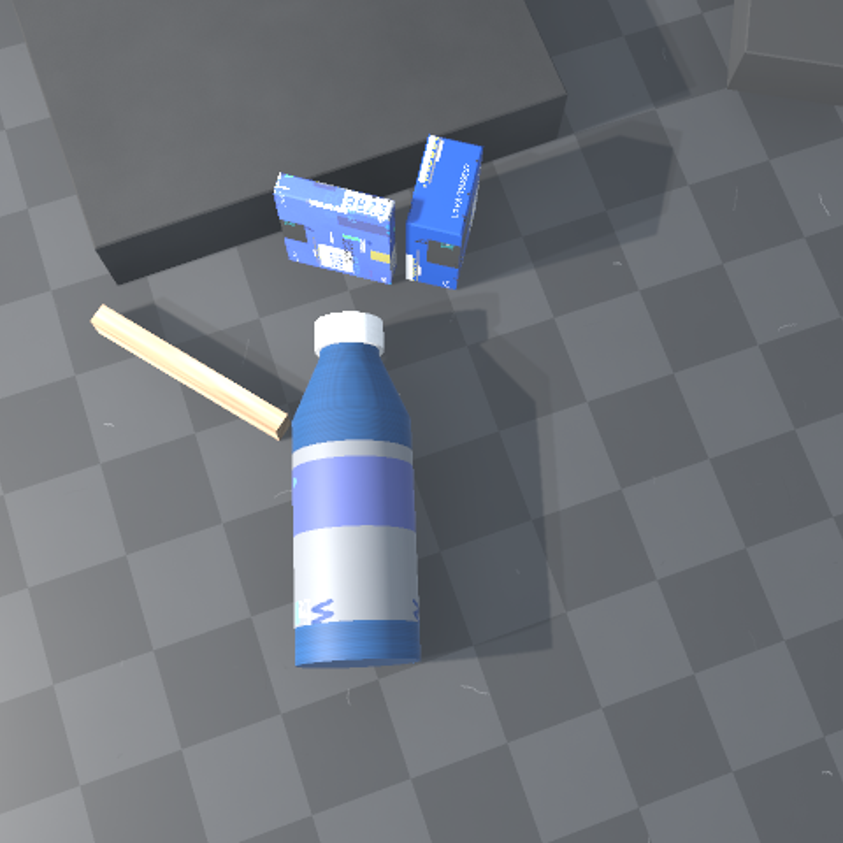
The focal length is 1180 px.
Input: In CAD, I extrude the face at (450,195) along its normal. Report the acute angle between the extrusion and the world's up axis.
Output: 0°
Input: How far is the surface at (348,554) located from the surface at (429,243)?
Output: 0.14 m
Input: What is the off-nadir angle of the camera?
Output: 15°
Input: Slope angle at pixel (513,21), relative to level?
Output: 0°
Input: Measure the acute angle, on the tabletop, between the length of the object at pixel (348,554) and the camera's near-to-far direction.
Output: 5°
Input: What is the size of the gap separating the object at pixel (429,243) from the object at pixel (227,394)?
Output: 0.09 m
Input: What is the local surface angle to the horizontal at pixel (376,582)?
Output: 21°
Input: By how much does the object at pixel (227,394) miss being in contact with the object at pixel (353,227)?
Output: 0.07 m
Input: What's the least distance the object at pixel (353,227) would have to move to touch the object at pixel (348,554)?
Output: 0.03 m
